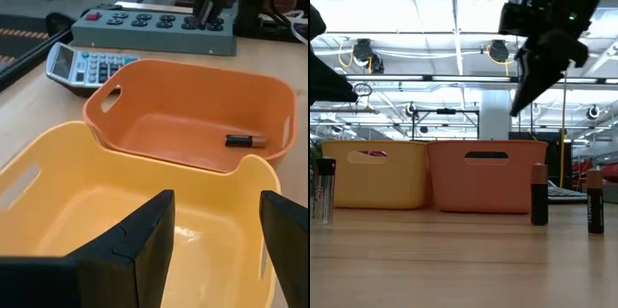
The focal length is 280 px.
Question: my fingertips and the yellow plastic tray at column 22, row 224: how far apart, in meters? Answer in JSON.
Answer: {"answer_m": 0.206}

